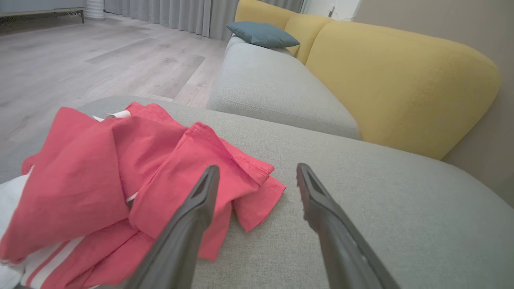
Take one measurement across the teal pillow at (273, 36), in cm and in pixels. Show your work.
Real size ≈ 64.8 cm
Endpoints: (226, 24), (299, 44)
Size in the image = √((299 - 226)² + (44 - 24)²) = 76 px
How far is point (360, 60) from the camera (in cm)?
87.6
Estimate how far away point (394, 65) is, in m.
0.679
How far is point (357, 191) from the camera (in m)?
0.327
